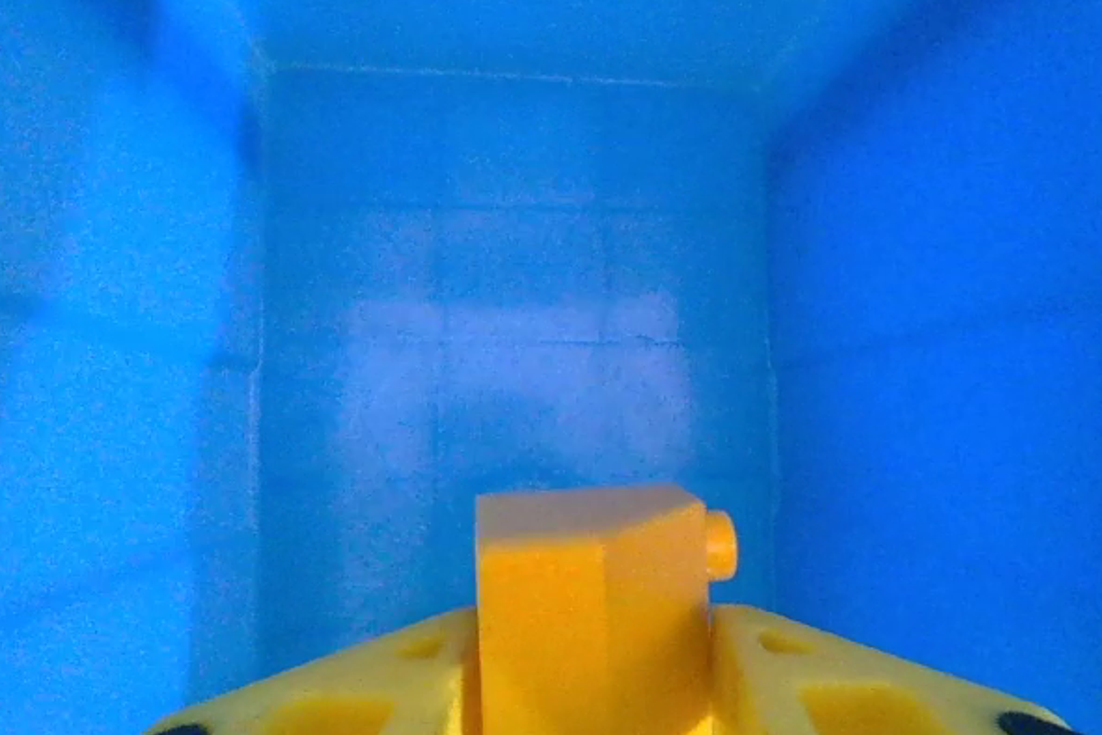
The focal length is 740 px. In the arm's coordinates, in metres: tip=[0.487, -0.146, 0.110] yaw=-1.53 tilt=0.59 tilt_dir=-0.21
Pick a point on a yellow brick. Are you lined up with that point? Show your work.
Yellow brick: pixel (582, 579)
Going straight down, the gripper lands at: (600, 644)
Offset right in the picture: about -0.005 m
Offset up in the picture: about 0.011 m
Picture right, in the arm's axes = (cos(yaw), sin(yaw)) = (cos(-1.53), sin(-1.53)) = (0.041, -0.999)
Picture up, in the arm's axes = (-sin(yaw), cos(yaw)) = (0.999, 0.041)
Move = offset right * picture right + offset up * picture up = -0.005 * (0.041, -0.999) + 0.011 * (0.999, 0.041) = (0.011, 0.005) m
Target = tip + move = (0.487, -0.146) + (0.011, 0.005) = (0.498, -0.141) m
Length of the move = sqrt(0.011^2 + 0.005^2) = 0.012 m
Lined up (within 0.02 m)? 0.012 < 0.02, so yes
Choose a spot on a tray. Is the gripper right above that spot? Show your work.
Tray: pixel (515, 334)
Going straight down, the gripper lands at: (600, 644)
Offset right in the picture: about -0.007 m
Offset up in the picture: about 0.053 m
Picture right, in the arm's axes = (cos(yaw), sin(yaw)) = (cos(-1.53), sin(-1.53)) = (0.041, -0.999)
Picture up, in the arm's axes = (-sin(yaw), cos(yaw)) = (0.999, 0.041)
Move = offset right * picture right + offset up * picture up = -0.007 * (0.041, -0.999) + 0.053 * (0.999, 0.041) = (0.053, 0.009) m
Target = tip + move = (0.487, -0.146) + (0.053, 0.009) = (0.540, -0.137) m
Length of the move = sqrt(0.053^2 + 0.009^2) = 0.054 m
Lined up (within 0.02 m)? 0.054 >= 0.02, so no
